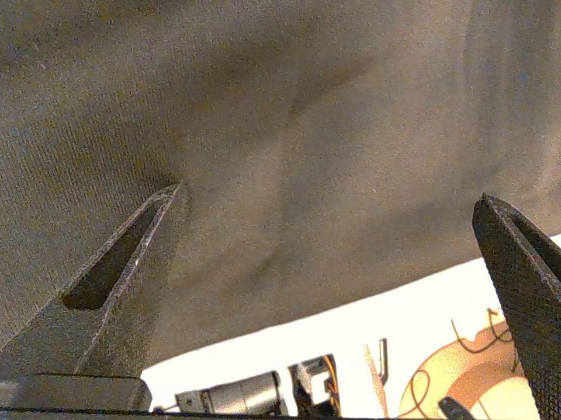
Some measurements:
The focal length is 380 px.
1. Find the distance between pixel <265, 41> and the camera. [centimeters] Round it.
13 cm.
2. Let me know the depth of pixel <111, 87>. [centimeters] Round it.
12 cm.
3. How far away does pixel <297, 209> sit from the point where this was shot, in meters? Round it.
0.16 m.
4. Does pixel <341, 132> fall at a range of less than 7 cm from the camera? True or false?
False.
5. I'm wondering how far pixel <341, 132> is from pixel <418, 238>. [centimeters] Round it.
8 cm.
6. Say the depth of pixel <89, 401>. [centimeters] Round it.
6 cm.
